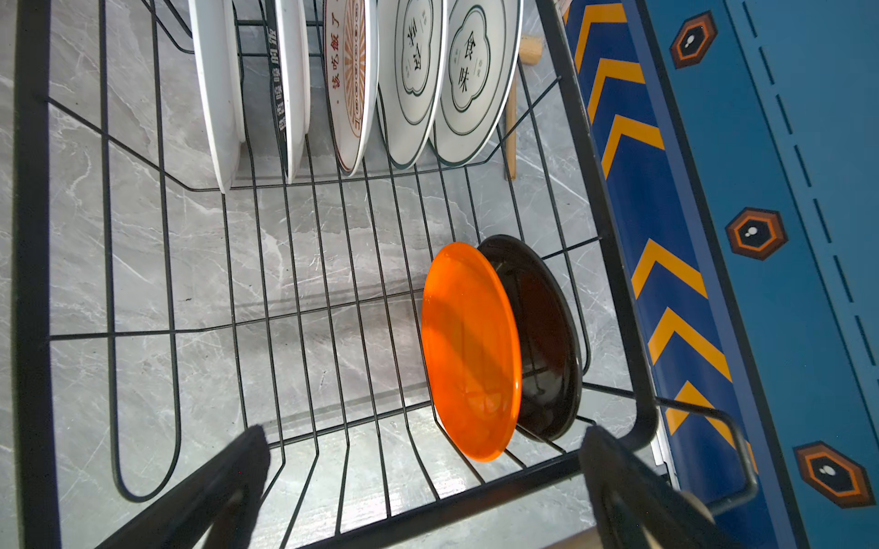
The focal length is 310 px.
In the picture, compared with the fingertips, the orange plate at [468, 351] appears higher.
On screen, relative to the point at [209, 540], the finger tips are higher.
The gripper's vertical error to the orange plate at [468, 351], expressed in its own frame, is 82mm down.
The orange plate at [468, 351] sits 158mm from the gripper's fingertips.
